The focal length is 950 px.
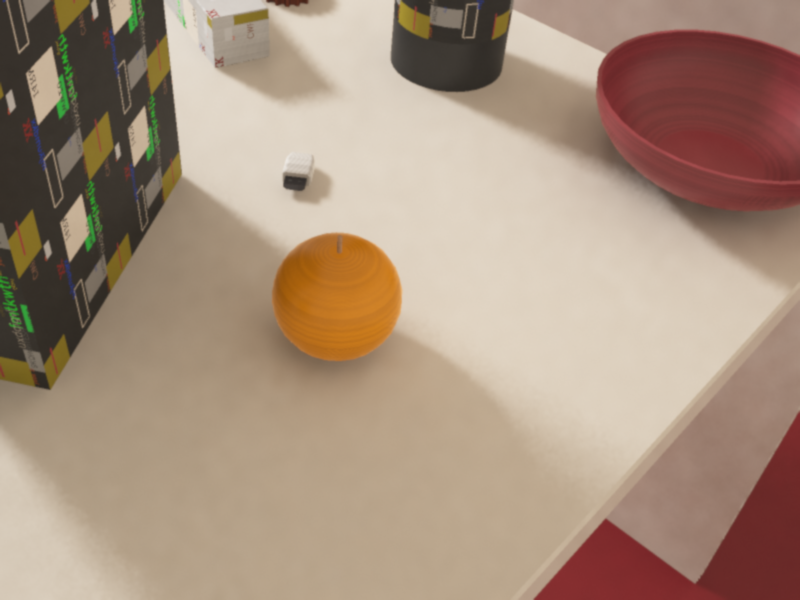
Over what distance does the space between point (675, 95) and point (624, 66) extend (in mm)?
51

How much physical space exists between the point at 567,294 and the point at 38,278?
0.294m

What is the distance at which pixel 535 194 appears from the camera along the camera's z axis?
0.629 m

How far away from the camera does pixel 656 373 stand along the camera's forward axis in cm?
52.3

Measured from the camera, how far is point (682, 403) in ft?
1.669

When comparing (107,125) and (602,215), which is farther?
(602,215)

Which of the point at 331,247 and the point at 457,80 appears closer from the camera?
the point at 331,247

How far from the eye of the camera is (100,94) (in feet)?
1.553

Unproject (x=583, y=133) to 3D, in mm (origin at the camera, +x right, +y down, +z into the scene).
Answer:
(132, -120, 684)

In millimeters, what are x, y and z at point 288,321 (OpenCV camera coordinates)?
(-56, 11, 480)

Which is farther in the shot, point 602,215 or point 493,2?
point 493,2

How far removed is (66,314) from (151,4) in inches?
6.86

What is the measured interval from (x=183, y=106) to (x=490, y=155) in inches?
8.64

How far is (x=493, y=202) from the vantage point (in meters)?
0.619

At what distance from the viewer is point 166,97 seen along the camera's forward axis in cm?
56.2

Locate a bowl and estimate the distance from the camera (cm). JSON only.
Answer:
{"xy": [706, 116], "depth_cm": 70.0}

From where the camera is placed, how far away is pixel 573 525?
0.449m

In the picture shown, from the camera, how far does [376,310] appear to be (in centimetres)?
47.6
